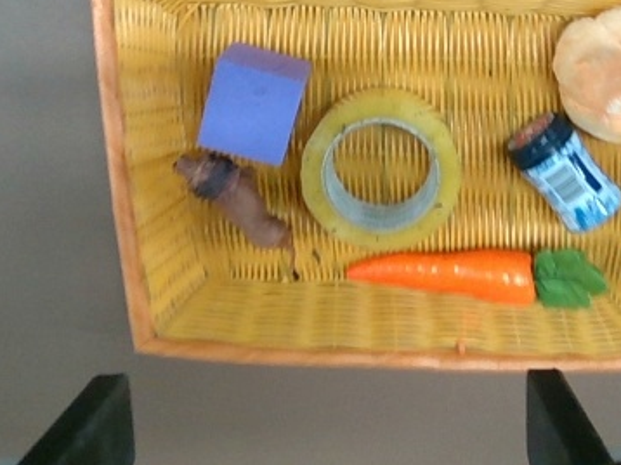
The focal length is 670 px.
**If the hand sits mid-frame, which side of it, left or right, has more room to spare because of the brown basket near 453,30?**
left

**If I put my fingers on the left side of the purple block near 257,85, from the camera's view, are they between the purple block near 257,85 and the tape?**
no

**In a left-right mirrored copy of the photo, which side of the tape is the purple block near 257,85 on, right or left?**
right

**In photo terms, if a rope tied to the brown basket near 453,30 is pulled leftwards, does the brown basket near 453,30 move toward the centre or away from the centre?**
toward the centre

